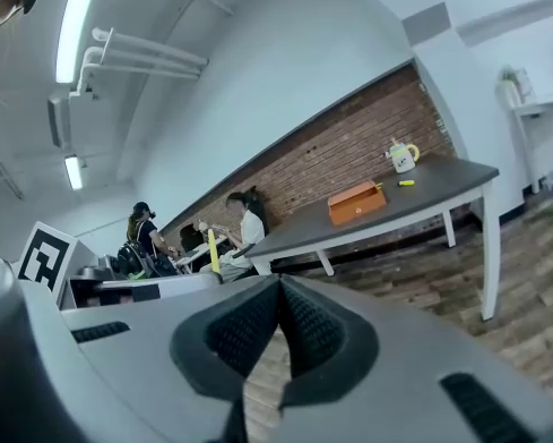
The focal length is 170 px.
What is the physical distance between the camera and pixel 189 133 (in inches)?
76.78

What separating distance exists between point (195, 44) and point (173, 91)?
791mm

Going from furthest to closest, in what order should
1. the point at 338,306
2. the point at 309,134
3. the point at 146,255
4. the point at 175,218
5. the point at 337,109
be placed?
the point at 175,218
the point at 146,255
the point at 309,134
the point at 337,109
the point at 338,306

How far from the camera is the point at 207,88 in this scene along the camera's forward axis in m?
1.543

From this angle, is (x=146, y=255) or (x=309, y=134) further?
(x=146, y=255)

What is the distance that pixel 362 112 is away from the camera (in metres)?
1.095

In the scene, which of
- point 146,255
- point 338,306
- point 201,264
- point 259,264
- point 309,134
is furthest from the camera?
point 201,264

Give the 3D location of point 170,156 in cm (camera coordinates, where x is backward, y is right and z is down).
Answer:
(-237.4, -173.8, -99.1)

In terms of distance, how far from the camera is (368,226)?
0.573 meters

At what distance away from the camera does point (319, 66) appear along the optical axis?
97.9 centimetres

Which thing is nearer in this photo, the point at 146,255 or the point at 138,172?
the point at 146,255

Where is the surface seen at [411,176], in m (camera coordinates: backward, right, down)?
(-0.718, 0.693, -0.208)

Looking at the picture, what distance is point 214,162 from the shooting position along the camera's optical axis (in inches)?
75.48

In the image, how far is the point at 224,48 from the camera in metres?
1.233

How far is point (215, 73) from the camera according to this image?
1.412 m

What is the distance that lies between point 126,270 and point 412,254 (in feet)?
8.903

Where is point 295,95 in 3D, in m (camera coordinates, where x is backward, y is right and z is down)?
(-1.175, 0.161, -1.034)

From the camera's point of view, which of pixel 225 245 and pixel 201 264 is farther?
pixel 201 264

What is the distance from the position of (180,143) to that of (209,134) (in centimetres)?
70.4

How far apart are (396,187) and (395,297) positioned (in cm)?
77.4

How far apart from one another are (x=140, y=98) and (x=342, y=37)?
2.652m

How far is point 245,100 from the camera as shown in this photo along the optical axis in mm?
1396

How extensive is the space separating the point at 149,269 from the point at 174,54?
2353 millimetres
